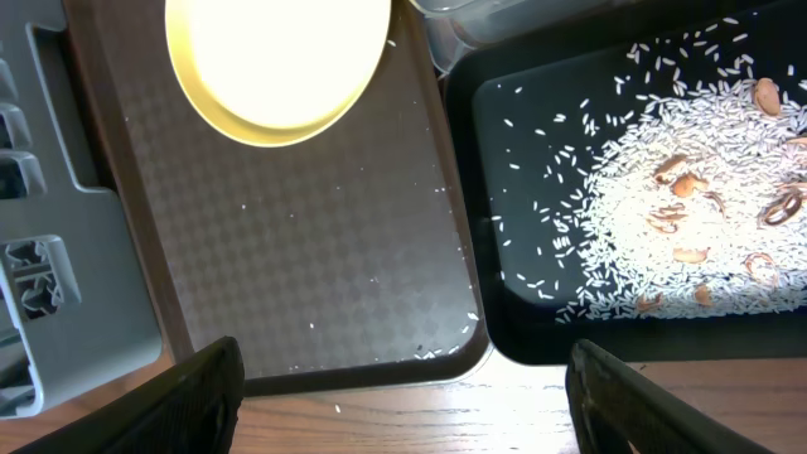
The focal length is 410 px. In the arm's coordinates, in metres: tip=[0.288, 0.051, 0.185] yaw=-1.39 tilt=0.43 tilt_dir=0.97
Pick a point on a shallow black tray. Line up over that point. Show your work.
Shallow black tray: pixel (561, 62)
Spot straight below the gripper: (490, 242)
Offset right in the image ≈ 0.039 m
Offset up in the image ≈ 0.114 m
Image right, in the arm's axes = (cos(yaw), sin(yaw)) = (cos(-1.39), sin(-1.39)) = (0.180, -0.984)
Image up, in the arm's axes = (-sin(yaw), cos(yaw)) = (0.984, 0.180)
Move = offset right · image right + offset up · image up = 0.039 · (0.180, -0.984) + 0.114 · (0.984, 0.180) = (0.119, -0.018) m
Target = tip + move = (0.288, 0.051) + (0.119, -0.018) = (0.407, 0.033) m
Distance to move = √(0.119² + (-0.018)²) = 0.120 m
Lined up to begin with (within 0.02 m)? 0.120 ≥ 0.02, so no
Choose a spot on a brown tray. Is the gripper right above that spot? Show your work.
Brown tray: pixel (304, 240)
Spot straight below the gripper: (490, 242)
Offset right in the image ≈ -0.145 m
Offset up in the image ≈ -0.006 m
Image right, in the arm's axes = (cos(yaw), sin(yaw)) = (cos(-1.39), sin(-1.39)) = (0.180, -0.984)
Image up, in the arm's axes = (-sin(yaw), cos(yaw)) = (0.984, 0.180)
Move = offset right · image right + offset up · image up = -0.145 · (0.180, -0.984) + (-0.006) · (0.984, 0.180) = (-0.032, 0.142) m
Target = tip + move = (0.288, 0.051) + (-0.032, 0.142) = (0.256, 0.193) m
Distance to move = √((-0.032)² + 0.142²) = 0.146 m
Lined up (within 0.02 m)? 0.146 ≥ 0.02, so no
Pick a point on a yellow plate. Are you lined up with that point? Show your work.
Yellow plate: pixel (275, 58)
Spot straight below the gripper: (490, 242)
Offset right in the image ≈ -0.164 m
Offset up in the image ≈ 0.133 m
Image right, in the arm's axes = (cos(yaw), sin(yaw)) = (cos(-1.39), sin(-1.39)) = (0.180, -0.984)
Image up, in the arm's axes = (-sin(yaw), cos(yaw)) = (0.984, 0.180)
Move = offset right · image right + offset up · image up = -0.164 · (0.180, -0.984) + 0.133 · (0.984, 0.180) = (0.101, 0.185) m
Target = tip + move = (0.288, 0.051) + (0.101, 0.185) = (0.389, 0.236) m
Distance to move = √(0.101² + 0.185²) = 0.211 m
Lined up (within 0.02 m)? 0.211 ≥ 0.02, so no
